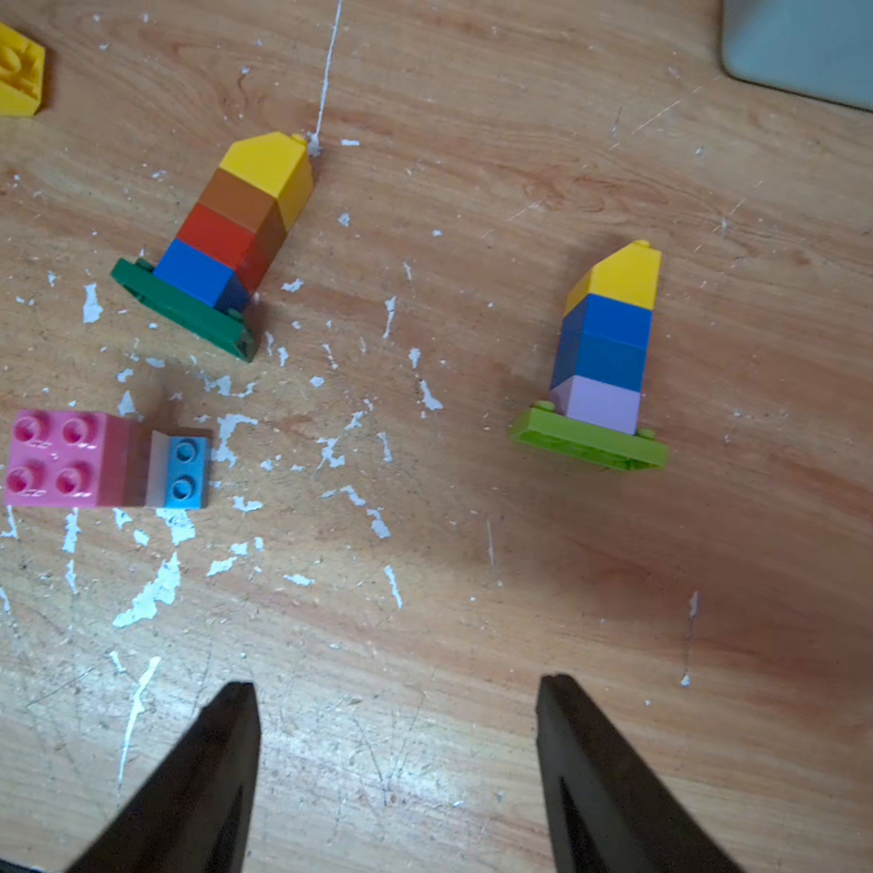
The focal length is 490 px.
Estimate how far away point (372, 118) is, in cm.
27.6
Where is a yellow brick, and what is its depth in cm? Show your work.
Position in the image: (269, 161)
Edge pixels: (260, 188), (304, 141)
Size in the image = sqrt((304 - 260)^2 + (188 - 141)^2) = 64 px
Physical size ≈ 3.1 cm
Distance from the camera = focal length * physical size / size in the image = 490 * 3.1 / 64 = 23.7 cm
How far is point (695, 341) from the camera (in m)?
0.266
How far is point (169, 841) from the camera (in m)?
0.064
